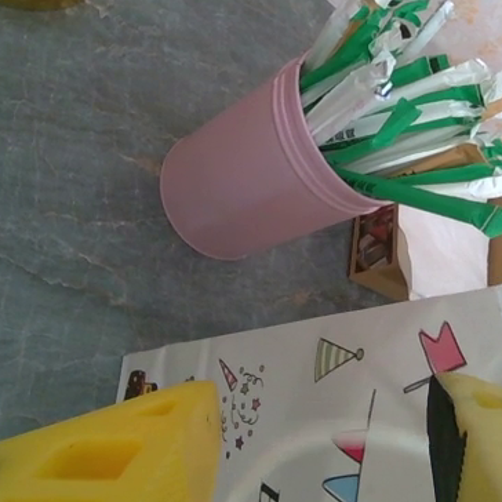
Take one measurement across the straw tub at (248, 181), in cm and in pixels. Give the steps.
Physical size: about 9.6 cm
Opposite edges: (219, 115), (291, 239)
Size in the image = sqrt((291 - 219)^2 + (239 - 115)^2) = 143 px
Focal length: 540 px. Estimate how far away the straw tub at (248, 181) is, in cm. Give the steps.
Depth = focal length * physical size / size in the image = 540 * 9.6 / 143 = 36.3 cm
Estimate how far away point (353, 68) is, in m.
0.264
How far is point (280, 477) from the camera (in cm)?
20.3
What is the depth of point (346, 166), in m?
0.344
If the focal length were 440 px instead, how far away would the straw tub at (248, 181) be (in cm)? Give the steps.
Depth = focal length * physical size / size in the image = 440 * 9.6 / 143 = 29.5 cm
